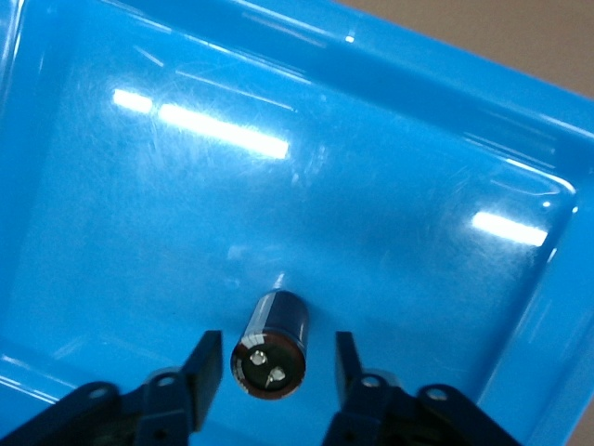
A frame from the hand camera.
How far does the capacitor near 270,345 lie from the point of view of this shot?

13.6 centimetres

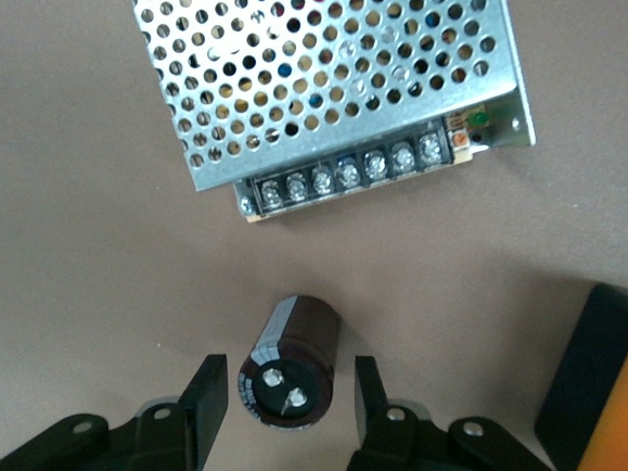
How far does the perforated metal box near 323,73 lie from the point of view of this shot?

11.3 centimetres

